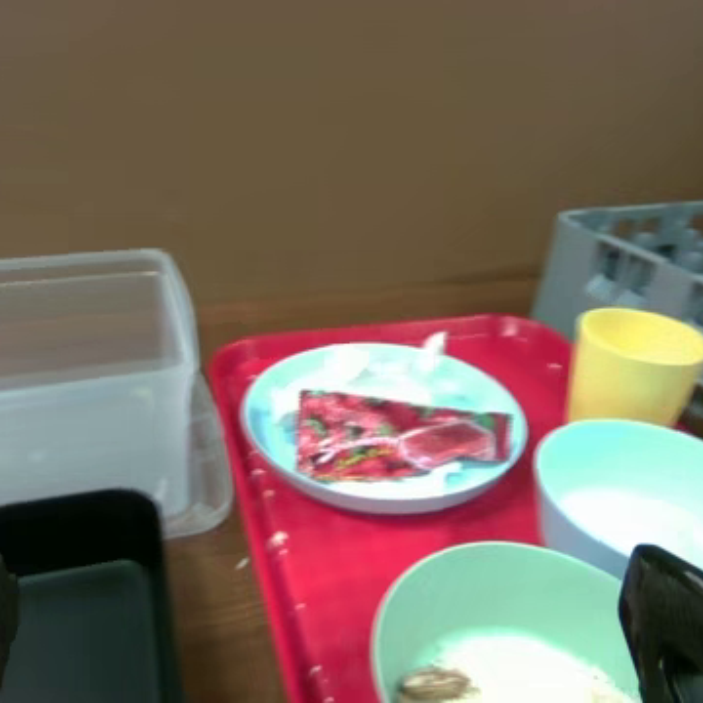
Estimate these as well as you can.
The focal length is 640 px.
Lateral shift needed to align the end effector with the red wrapper? [cm] Return JSON. Use signs: + is left.
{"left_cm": -2.8}
Which side of the fingers is the plate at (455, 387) on, and how far over? [cm] Return JSON. Use signs: + is left.
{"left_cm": -9.9}
Give the horizontal offset in the image from the fingertips to the black tray at (77, 543). [cm] Return JSON. Positive means left.
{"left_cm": 12.1}
Fingertips: closer than 60 cm to the red tray at (332, 555)? Return JSON.
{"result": true}
How far forward of the tool tip is the black tray at (77, 543), along the tool axis? [cm] Return JSON.
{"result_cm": 17.0}
